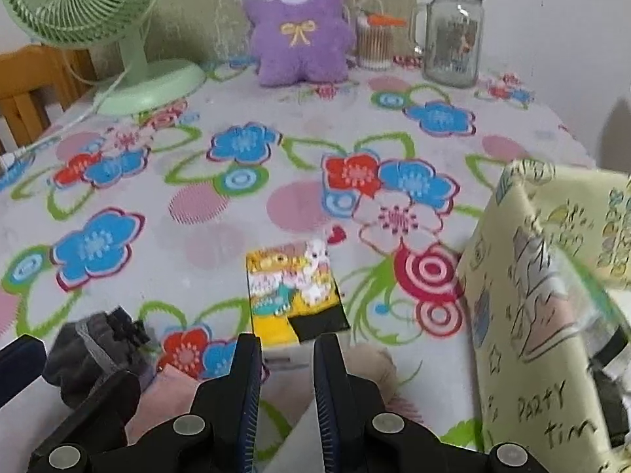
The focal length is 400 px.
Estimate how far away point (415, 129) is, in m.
0.403
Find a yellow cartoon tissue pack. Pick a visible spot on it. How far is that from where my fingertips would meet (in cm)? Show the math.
Where the fingertips would meet: at (288, 356), depth ≈ 12.9 cm
Yellow cartoon tissue pack: at (293, 292), depth ≈ 23.0 cm
Ahead = object depth - fingertip depth = 23.0 - 12.9 = 10.1 cm
Right of the fingertips ≈ 0.4 cm
Down from the fingertips ≈ -1.0 cm
Straight-line distance = √(ahead² + right² + down²) = √(10.1² + 0.4² + (-1.0)²) = 10.2 cm
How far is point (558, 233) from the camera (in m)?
0.189
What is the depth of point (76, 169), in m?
0.408
